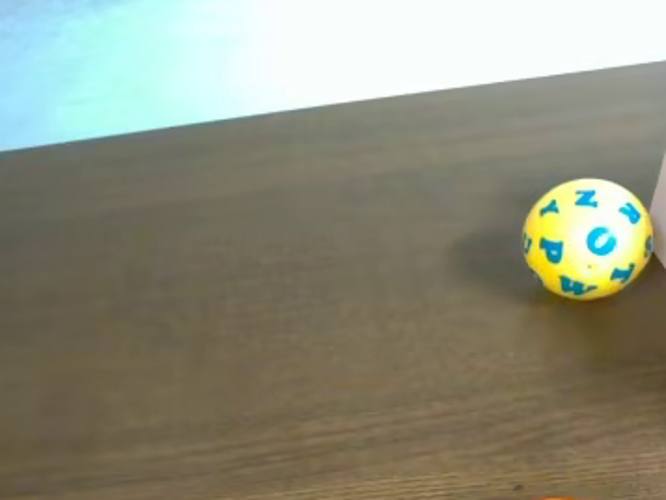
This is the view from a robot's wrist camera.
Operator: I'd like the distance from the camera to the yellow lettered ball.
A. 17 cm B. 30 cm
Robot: B
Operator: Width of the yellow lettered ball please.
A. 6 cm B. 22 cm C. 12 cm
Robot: A
